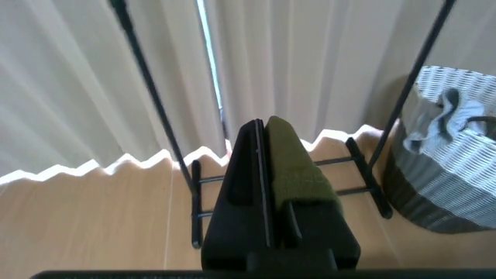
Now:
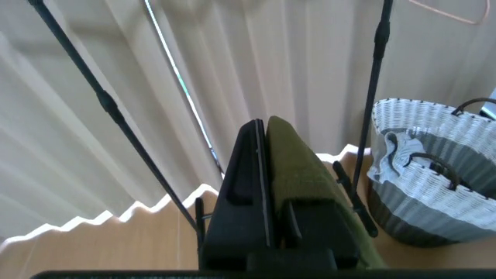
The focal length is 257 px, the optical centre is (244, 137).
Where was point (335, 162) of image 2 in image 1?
[350, 139]
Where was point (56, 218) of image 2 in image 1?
[32, 165]
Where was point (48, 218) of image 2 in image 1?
[23, 164]
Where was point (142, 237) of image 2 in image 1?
[129, 195]
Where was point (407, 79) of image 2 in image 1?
[449, 50]
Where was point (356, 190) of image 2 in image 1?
[372, 169]
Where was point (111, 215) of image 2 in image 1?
[97, 166]
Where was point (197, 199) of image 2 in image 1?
[194, 161]
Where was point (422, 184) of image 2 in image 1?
[471, 156]
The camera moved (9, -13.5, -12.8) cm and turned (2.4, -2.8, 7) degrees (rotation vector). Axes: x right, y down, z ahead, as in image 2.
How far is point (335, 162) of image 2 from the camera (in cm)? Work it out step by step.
Match in image 1: (350, 139)
Lens distortion: small
Corrected for the turn = (350, 139) rotated by (-2.4, 2.8, -7) degrees = (365, 136)
Disparity in x = 365 - 335 = 30 px
Pixels from centre = 365 - 244 = 121 px
Depth = (focal length · move right - pixels from centre · move ahead) / disparity = (257 · 9 - 121 · (-12.8)) / 30 = (2313 - (-1548.8)) / 30 = 3861.8 / 30 = 128.7 cm
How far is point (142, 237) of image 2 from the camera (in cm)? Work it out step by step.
Match in image 1: (129, 195)
Lens distortion: small
Corrected for the turn = (129, 195) rotated by (-2.4, 2.8, -7) degrees = (151, 218)
Disparity in y = 218 - 237 = -19 px
Pixels from centre = 218 - 137 = 81 px
Depth = (focal length · move down - pixels from centre · move ahead) / disparity = (257 · (-13.5) - 81 · (-12.8)) / (-19) = (-3469.5 - (-1036.8)) / (-19) = -2432.7 / (-19) = 128.0 cm
